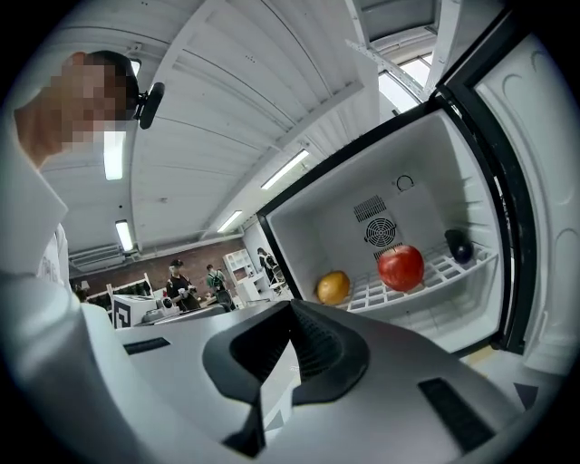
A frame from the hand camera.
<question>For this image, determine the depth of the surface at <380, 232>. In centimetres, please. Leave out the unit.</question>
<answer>34.3</answer>
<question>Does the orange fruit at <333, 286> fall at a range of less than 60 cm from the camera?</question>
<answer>Yes.</answer>
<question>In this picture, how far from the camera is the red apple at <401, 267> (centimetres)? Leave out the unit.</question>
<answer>17.5</answer>
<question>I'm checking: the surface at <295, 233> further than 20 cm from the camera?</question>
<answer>Yes.</answer>
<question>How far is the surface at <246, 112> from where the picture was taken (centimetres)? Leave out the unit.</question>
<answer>139.9</answer>
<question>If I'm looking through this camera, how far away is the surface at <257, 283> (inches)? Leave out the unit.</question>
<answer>188.7</answer>
